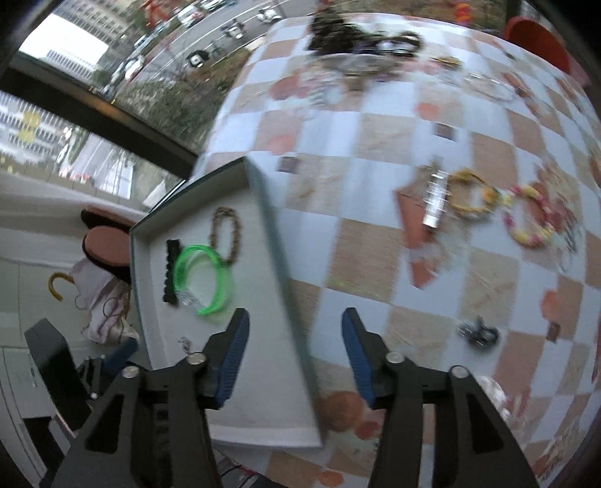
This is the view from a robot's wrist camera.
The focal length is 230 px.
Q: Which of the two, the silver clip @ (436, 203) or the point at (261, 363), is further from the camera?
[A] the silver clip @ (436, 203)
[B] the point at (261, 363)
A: [B]
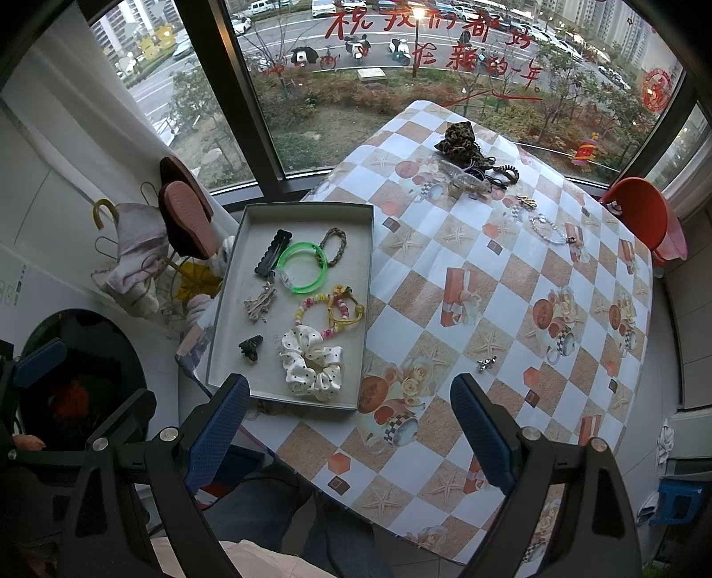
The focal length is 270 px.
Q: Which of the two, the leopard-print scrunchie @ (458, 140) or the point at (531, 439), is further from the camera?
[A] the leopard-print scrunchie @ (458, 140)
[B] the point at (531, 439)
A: [A]
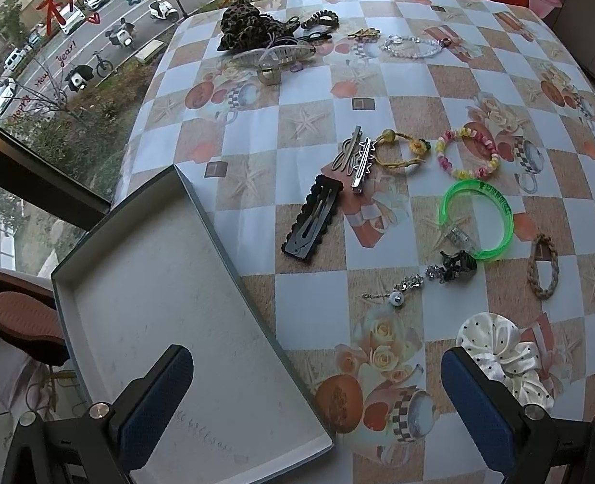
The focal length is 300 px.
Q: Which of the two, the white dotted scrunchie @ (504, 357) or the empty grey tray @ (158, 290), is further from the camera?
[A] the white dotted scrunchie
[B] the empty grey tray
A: [B]
